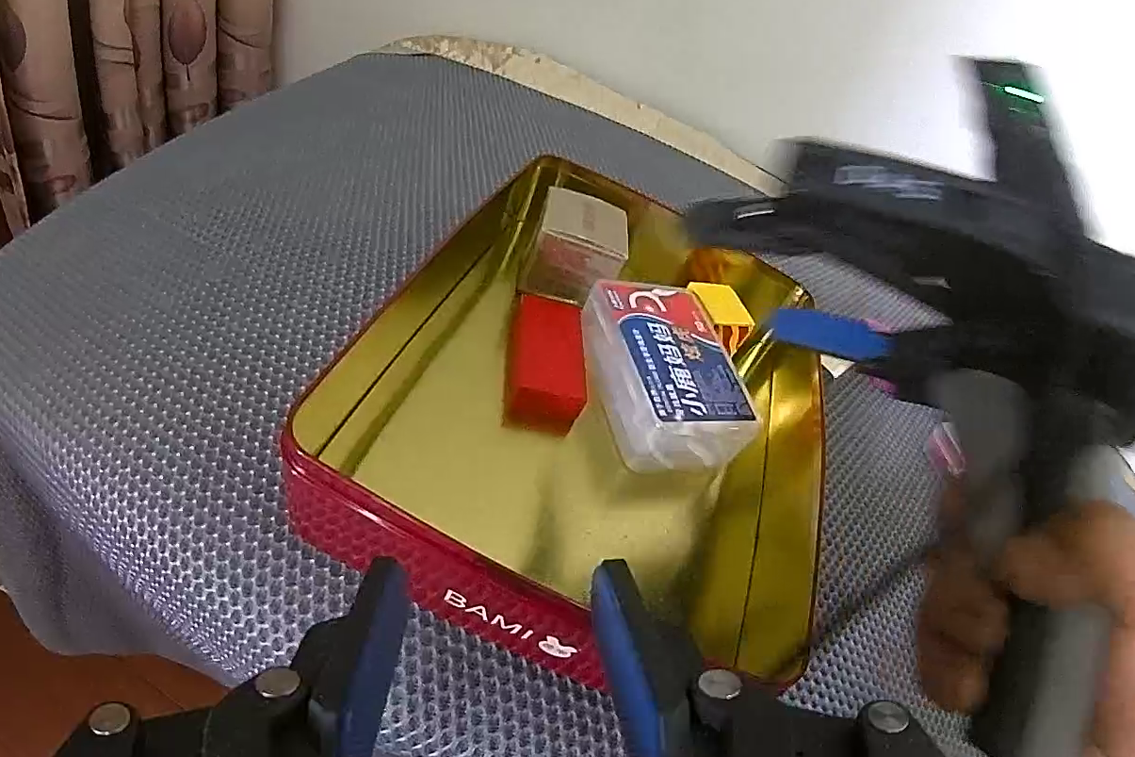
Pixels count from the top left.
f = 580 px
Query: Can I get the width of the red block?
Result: 3.4cm
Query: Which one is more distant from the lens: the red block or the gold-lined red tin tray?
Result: The red block
